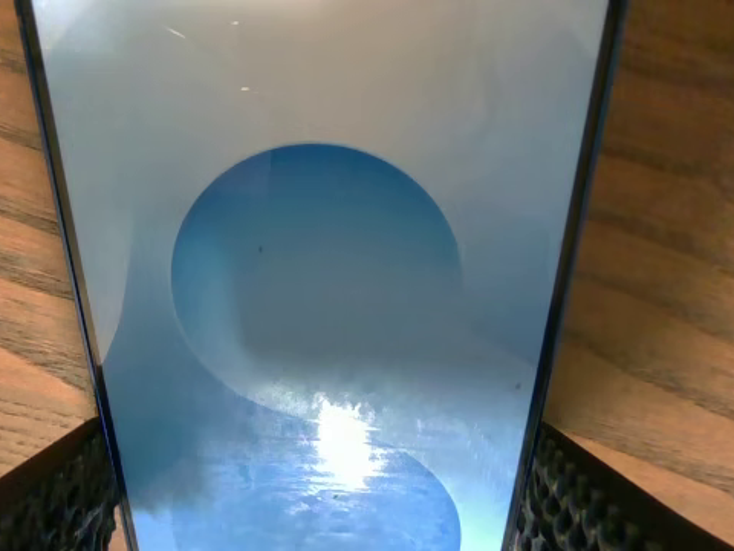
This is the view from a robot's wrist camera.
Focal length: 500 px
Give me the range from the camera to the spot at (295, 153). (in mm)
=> approx. 70 millimetres
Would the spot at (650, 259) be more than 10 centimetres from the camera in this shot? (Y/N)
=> N
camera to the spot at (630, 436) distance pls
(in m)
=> approx. 0.100 metres
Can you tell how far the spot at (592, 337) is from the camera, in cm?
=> approx. 9.1 centimetres
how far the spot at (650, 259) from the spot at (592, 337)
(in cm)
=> approx. 1.6 centimetres
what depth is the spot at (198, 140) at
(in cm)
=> approx. 6.9 centimetres
